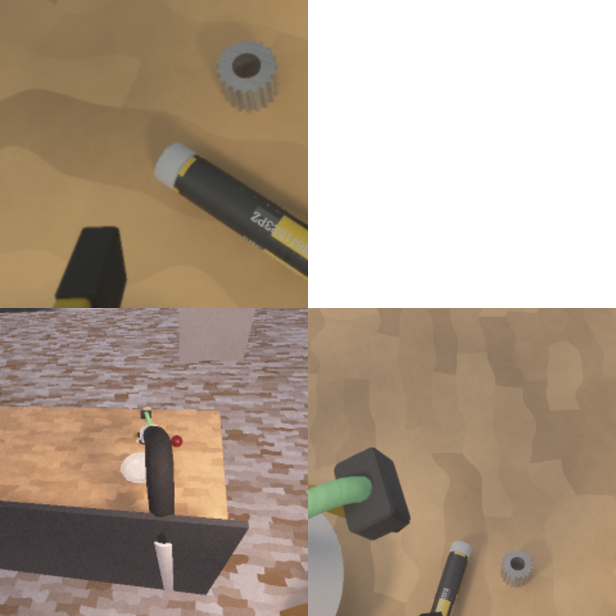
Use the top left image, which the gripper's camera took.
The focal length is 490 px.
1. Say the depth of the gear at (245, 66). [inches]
9.0 inches
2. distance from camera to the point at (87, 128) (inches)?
9.8 inches
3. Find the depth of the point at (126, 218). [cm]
22.9 centimeters
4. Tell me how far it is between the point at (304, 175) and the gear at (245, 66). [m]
0.059 meters
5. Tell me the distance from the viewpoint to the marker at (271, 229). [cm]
19.0 centimeters
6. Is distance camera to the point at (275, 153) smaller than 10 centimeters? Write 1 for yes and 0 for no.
0
